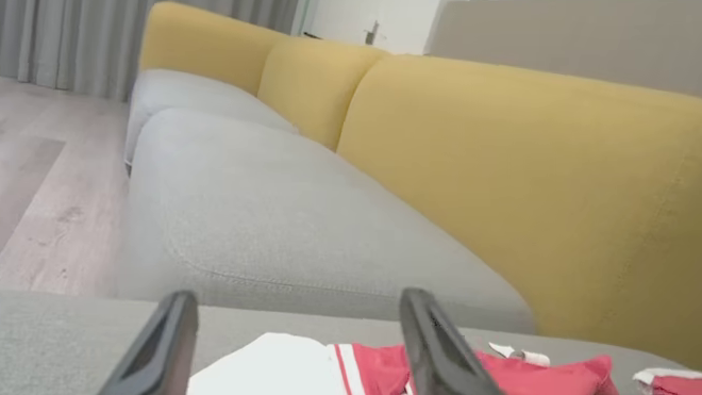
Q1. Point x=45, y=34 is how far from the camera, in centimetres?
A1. around 311.8 cm

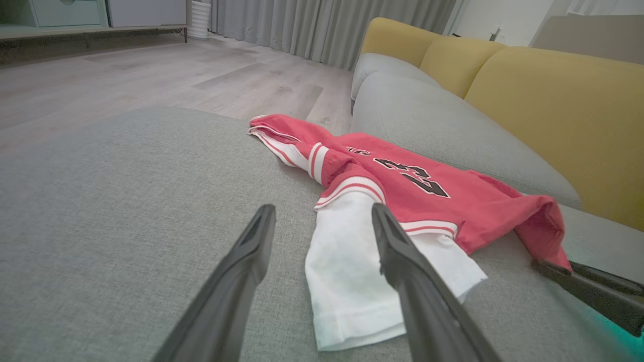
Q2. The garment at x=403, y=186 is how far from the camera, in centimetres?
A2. around 24.2 cm

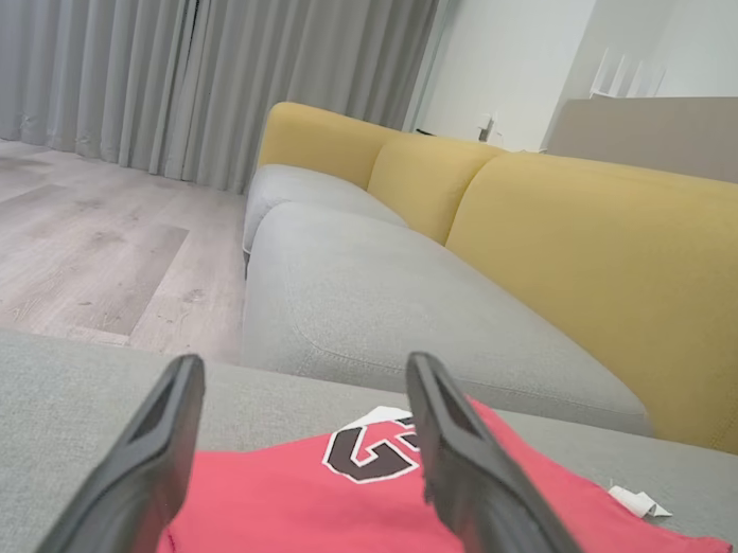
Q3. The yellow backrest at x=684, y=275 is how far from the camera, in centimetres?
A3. around 86.2 cm

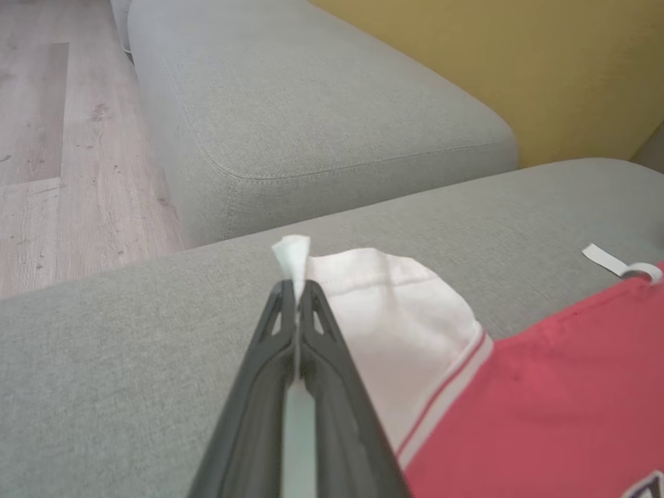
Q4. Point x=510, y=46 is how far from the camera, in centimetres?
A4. around 64.7 cm

